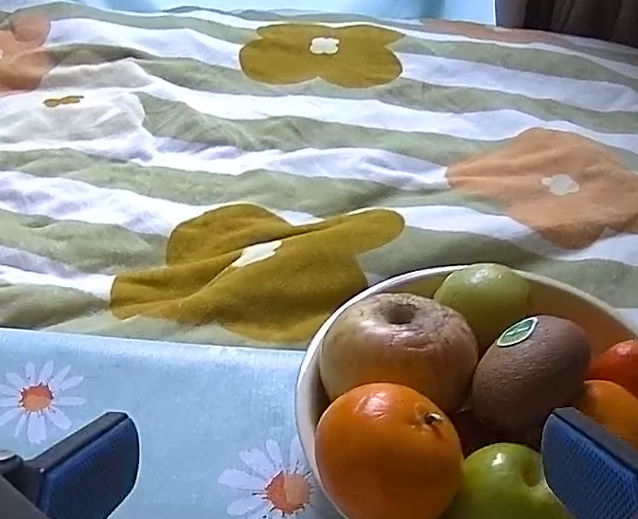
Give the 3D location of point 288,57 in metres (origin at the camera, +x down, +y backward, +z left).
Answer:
(-0.329, -1.118, 0.051)

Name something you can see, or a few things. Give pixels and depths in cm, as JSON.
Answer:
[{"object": "bench", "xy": [182, 390], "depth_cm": 36.8}]

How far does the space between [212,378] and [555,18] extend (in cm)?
137.0

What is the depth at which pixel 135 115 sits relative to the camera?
974 mm

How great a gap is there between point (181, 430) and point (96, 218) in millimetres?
516

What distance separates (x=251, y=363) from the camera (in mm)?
387

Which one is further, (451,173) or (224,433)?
(451,173)

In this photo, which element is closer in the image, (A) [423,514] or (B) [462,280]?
(A) [423,514]

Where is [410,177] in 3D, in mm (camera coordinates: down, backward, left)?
(-104, -888, -116)

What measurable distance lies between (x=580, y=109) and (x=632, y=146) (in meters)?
0.116

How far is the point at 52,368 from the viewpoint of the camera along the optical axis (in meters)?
0.374

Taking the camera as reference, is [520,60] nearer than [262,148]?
No

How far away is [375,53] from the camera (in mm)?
1127

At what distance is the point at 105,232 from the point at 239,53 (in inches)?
18.47

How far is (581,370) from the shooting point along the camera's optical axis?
0.998ft

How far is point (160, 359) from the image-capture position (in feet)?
1.266

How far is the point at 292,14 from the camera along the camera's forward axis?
4.201 ft

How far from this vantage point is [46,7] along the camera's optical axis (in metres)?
1.224
